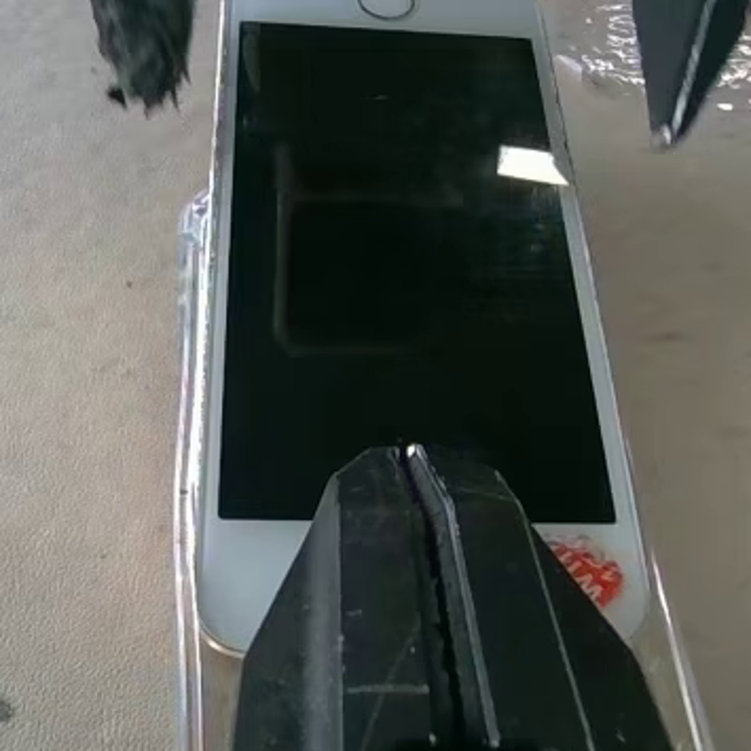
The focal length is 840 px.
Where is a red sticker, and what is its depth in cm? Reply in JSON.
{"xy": [597, 574], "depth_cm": 10.4}
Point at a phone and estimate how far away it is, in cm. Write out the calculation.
Pixel: (400, 297)
Edge pixels: (209, 310), (593, 293)
Size in pixels = √((593 - 209)² + (310 - 293)²) = 384 px
True size ≈ 5.7 cm
Depth = focal length × true size / size in pixels = 840 × 5.7 / 384 = 12.5 cm
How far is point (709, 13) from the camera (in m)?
0.10
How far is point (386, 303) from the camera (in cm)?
12.0
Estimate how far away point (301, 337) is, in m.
0.12
